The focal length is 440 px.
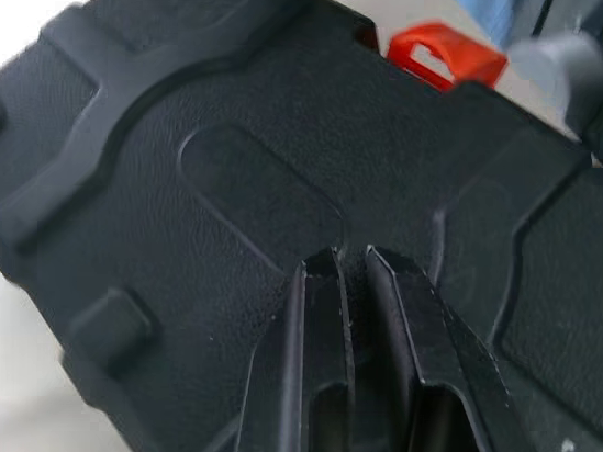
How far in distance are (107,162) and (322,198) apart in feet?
0.209

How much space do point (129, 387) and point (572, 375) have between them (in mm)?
98

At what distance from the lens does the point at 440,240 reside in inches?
3.97

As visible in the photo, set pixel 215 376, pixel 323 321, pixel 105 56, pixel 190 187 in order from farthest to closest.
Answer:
pixel 105 56
pixel 190 187
pixel 215 376
pixel 323 321

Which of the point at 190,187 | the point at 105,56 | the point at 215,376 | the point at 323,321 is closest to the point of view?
the point at 323,321

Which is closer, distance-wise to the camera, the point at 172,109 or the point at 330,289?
the point at 330,289

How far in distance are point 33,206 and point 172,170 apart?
4.2 centimetres

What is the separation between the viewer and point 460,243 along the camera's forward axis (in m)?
0.100

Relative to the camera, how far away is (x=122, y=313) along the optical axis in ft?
0.355

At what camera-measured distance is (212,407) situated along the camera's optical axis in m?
0.095

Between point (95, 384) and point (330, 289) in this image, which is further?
point (95, 384)

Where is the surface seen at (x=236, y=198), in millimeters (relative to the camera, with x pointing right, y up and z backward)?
(-17, 7, -115)

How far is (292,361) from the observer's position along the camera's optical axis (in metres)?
0.061

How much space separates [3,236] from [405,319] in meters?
0.116

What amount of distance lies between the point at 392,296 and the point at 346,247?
3.1cm

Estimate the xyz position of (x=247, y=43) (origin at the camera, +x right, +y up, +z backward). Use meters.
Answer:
(-0.017, 0.057, -0.137)

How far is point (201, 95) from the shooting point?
13.1cm

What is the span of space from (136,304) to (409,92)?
91 millimetres

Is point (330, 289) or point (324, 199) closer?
point (330, 289)

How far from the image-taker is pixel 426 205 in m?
0.105

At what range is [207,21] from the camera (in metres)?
0.143

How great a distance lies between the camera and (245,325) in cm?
10.1

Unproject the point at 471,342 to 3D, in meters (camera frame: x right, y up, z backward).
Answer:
(0.027, -0.019, -0.067)
